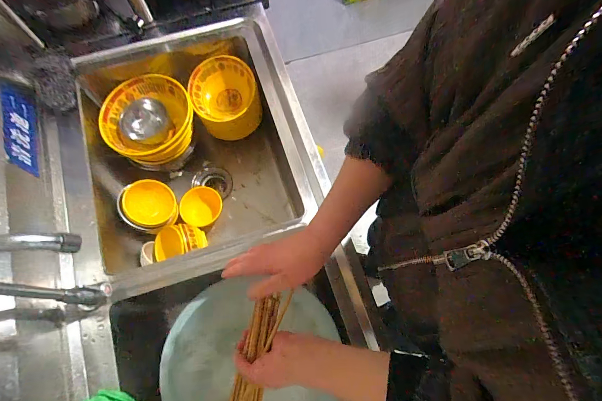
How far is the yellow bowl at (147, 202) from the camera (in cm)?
73.0
